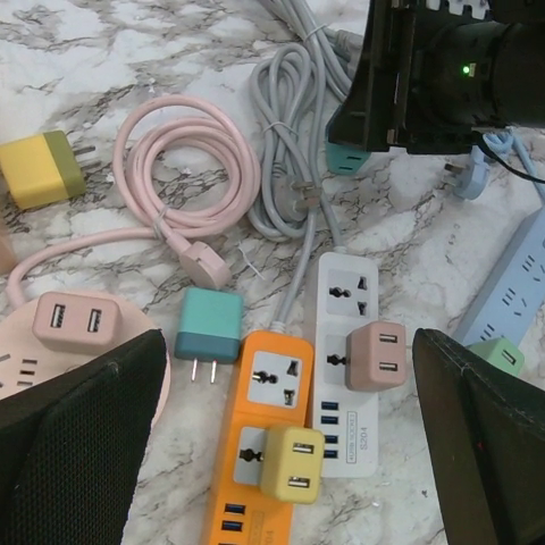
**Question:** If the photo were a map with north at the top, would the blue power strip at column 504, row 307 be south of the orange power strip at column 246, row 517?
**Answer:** no

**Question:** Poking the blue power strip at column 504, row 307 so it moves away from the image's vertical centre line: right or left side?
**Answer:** left

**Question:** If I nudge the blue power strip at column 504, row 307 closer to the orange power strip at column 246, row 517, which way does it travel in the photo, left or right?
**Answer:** left

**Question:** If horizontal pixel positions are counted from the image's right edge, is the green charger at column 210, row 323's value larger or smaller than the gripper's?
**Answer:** larger

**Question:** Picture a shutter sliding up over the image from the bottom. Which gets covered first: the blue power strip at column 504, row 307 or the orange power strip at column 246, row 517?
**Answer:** the orange power strip

